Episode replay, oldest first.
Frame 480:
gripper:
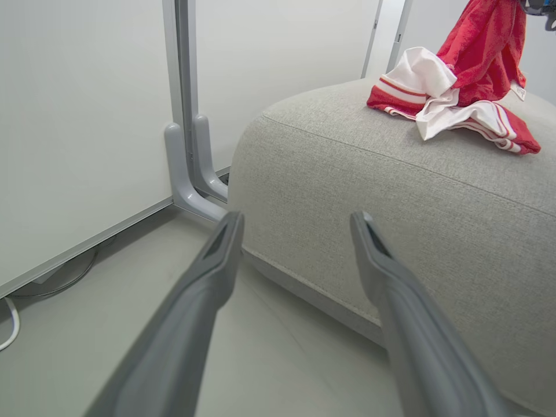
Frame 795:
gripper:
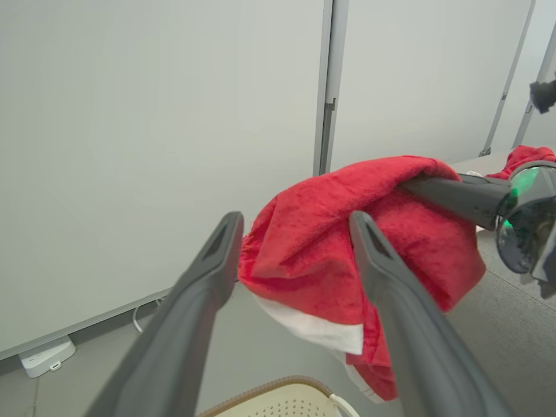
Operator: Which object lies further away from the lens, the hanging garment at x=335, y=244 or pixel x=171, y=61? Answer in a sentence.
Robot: Given the hanging garment at x=335, y=244 and pixel x=171, y=61, the farther one from the lens is pixel x=171, y=61.
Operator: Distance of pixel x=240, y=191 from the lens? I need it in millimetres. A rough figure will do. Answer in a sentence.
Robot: Pixel x=240, y=191 sits 721 mm from the camera.
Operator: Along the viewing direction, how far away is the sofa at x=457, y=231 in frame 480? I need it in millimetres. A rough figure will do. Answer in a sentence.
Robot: The sofa at x=457, y=231 in frame 480 lies at roughly 267 mm from the camera.
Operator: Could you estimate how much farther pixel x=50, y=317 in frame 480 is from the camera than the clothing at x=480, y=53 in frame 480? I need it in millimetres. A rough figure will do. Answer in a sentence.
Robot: Compared with the clothing at x=480, y=53 in frame 480, pixel x=50, y=317 in frame 480 is farther from the lens by 164 mm.
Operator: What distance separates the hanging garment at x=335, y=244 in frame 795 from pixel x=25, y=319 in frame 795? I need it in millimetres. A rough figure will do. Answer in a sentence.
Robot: A straight line from the hanging garment at x=335, y=244 in frame 795 to pixel x=25, y=319 in frame 795 would be 706 mm long.
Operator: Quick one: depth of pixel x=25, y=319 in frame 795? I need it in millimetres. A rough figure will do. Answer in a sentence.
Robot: Seen from the camera, pixel x=25, y=319 in frame 795 lies at a depth of 585 mm.
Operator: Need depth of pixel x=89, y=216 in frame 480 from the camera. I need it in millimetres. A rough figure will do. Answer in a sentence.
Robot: Pixel x=89, y=216 in frame 480 has a depth from the camera of 512 mm.
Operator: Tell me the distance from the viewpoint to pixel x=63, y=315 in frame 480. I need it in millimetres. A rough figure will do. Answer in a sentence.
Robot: Seen from the camera, pixel x=63, y=315 in frame 480 lies at a depth of 492 mm.
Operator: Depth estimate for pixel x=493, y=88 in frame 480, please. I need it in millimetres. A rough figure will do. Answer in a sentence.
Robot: The range from the camera to pixel x=493, y=88 in frame 480 is 330 mm.
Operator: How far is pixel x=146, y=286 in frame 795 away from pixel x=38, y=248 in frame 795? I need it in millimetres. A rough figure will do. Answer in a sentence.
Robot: The direct distance between pixel x=146, y=286 in frame 795 and pixel x=38, y=248 in frame 795 works out to 229 mm.
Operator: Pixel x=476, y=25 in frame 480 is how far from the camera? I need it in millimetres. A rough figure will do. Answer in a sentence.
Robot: Judging by eye, pixel x=476, y=25 in frame 480 is 325 mm from the camera.
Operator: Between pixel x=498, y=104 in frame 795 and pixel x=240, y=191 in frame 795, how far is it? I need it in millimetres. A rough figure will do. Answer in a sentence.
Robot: The distance of pixel x=240, y=191 in frame 795 from pixel x=498, y=104 in frame 795 is about 1301 mm.
